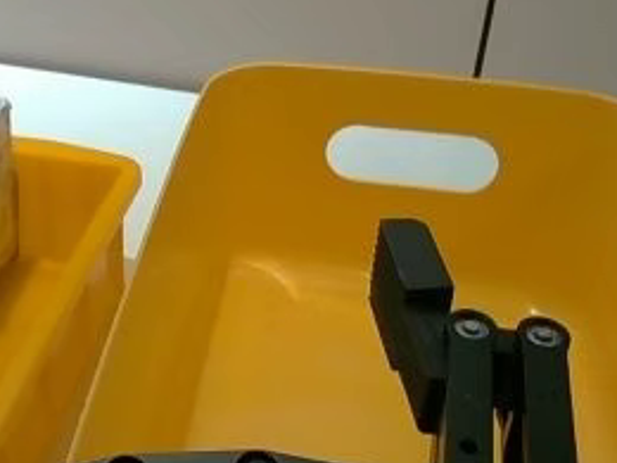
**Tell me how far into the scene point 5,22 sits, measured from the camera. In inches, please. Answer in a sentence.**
Point 5,22 has a depth from the camera of 25.9 in.

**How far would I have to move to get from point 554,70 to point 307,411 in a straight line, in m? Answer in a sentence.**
The distance from point 554,70 to point 307,411 is 0.307 m.

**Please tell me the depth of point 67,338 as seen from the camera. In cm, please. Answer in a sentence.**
Point 67,338 is at a depth of 38.4 cm.

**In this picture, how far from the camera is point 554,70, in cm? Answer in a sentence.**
The estimated depth of point 554,70 from the camera is 62.4 cm.

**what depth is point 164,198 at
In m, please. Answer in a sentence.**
The camera is separated from point 164,198 by 0.382 m.

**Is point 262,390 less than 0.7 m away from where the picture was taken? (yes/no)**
Yes

